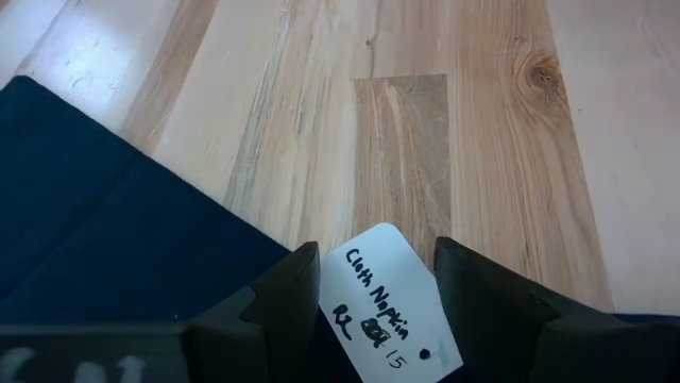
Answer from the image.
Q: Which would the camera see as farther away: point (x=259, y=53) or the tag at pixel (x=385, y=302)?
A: point (x=259, y=53)
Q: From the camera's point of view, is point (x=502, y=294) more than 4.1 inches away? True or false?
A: false
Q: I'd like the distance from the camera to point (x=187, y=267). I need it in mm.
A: 128 millimeters
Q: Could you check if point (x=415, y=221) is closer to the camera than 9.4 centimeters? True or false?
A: false
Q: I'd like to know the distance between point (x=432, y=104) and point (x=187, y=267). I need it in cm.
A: 11.6 centimeters
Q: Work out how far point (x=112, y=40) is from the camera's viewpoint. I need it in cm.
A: 21.7 centimeters
